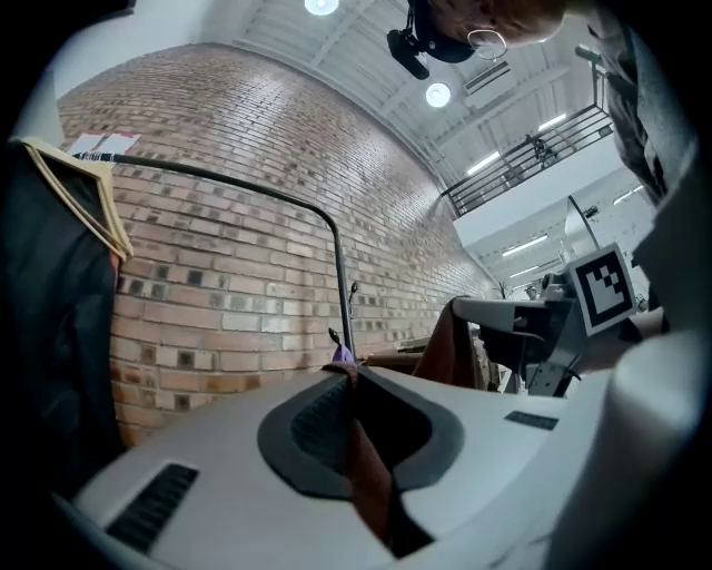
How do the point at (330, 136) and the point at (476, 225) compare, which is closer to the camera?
The point at (330, 136)
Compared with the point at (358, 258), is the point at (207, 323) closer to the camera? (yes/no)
Yes
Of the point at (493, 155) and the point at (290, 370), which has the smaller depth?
The point at (290, 370)
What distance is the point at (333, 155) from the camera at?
1126 millimeters
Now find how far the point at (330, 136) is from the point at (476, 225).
3104 millimeters
